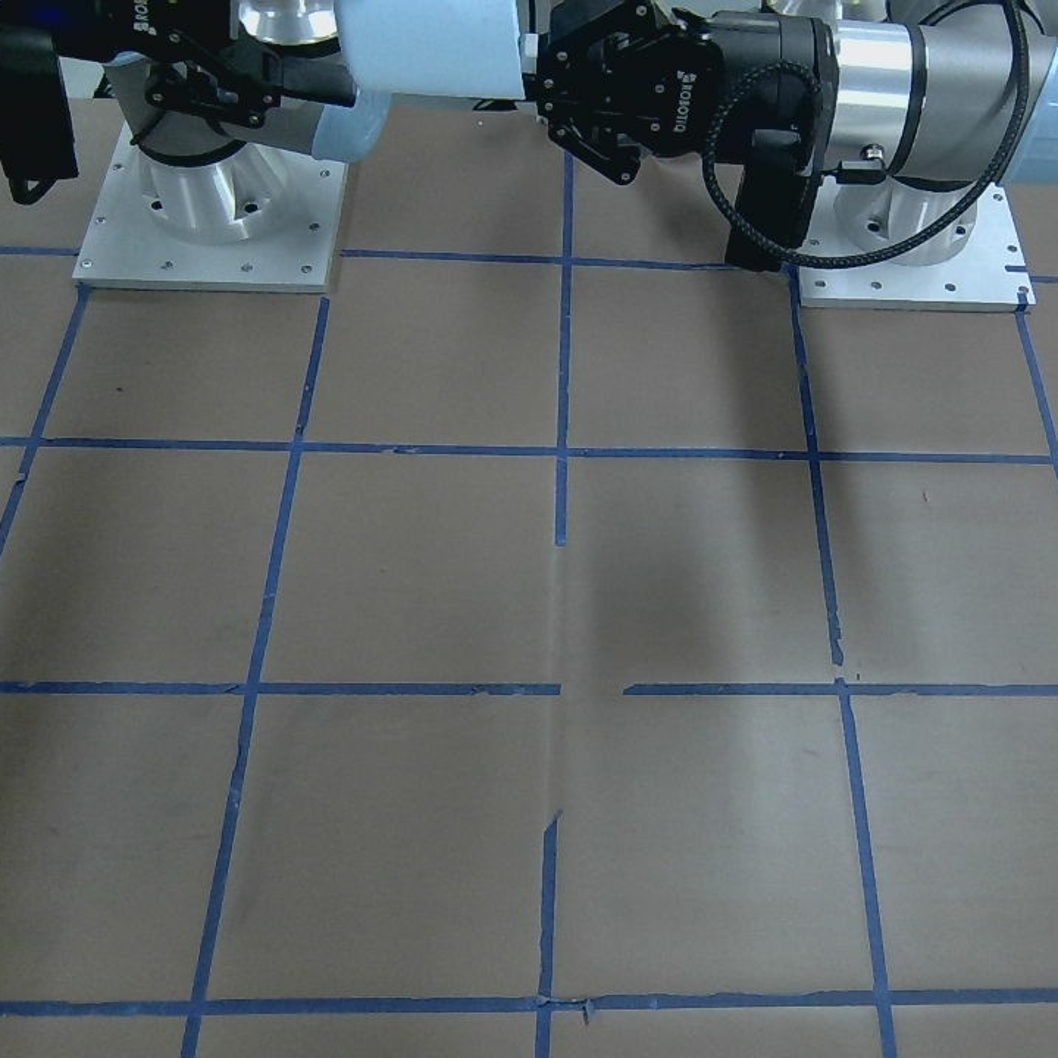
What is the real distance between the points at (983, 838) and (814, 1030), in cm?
20.1
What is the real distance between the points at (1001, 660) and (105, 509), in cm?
80.3
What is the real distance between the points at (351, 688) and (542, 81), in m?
0.513
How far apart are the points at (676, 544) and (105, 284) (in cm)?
64.6
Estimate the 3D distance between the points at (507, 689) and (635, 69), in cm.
50.5
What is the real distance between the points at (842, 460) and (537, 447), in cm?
29.4
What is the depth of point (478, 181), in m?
1.146
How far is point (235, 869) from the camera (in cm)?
76.9
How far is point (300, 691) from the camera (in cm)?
83.7
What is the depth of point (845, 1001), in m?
0.742
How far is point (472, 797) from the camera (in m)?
0.801
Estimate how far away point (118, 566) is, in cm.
89.2
